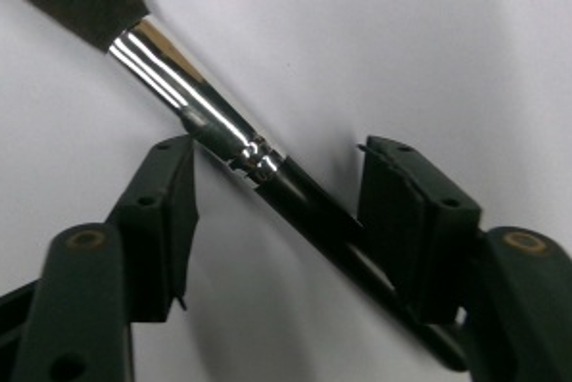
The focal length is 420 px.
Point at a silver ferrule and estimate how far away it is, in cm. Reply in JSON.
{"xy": [146, 52], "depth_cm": 9.9}
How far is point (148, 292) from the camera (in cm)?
7.2
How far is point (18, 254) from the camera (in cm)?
10.9
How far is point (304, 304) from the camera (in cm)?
11.4
